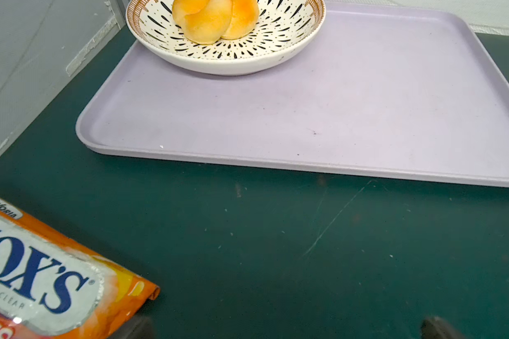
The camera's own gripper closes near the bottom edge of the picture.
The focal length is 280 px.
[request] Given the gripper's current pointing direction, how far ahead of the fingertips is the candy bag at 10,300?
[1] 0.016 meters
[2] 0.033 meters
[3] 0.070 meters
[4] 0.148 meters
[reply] 2
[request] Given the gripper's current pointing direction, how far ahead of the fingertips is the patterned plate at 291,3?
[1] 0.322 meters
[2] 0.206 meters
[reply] 1
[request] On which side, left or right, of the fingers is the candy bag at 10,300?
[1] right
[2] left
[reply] 2
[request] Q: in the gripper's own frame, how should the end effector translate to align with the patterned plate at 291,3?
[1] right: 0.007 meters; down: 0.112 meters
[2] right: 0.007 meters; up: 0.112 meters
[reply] 2
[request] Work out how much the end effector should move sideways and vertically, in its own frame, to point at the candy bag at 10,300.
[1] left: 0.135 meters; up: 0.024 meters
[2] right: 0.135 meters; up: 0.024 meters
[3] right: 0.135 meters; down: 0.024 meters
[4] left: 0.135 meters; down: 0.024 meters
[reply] 4
